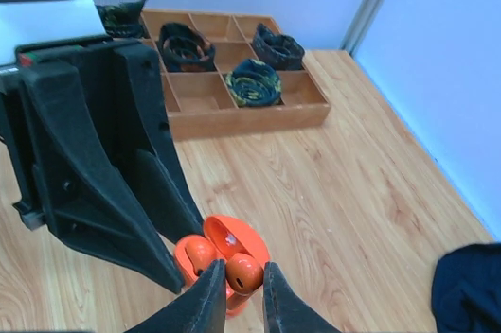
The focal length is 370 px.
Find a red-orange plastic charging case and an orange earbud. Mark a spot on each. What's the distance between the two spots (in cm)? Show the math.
Red-orange plastic charging case: pixel (229, 234), depth ≈ 19.2 cm
Orange earbud: pixel (200, 251), depth ≈ 18.9 cm
Offset in the image plane ≈ 1.7 cm
Depth offset = 19.2 − 18.9 = 0.3 cm
Straight-line distance = √(offset in the image plane² + depth offset²) = √(1.7² + 0.3²) = 1.7 cm
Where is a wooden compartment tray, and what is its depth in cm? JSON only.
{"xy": [187, 93], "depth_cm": 57.4}
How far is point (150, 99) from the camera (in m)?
0.194
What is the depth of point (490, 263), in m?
0.510
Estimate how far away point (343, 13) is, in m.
0.792
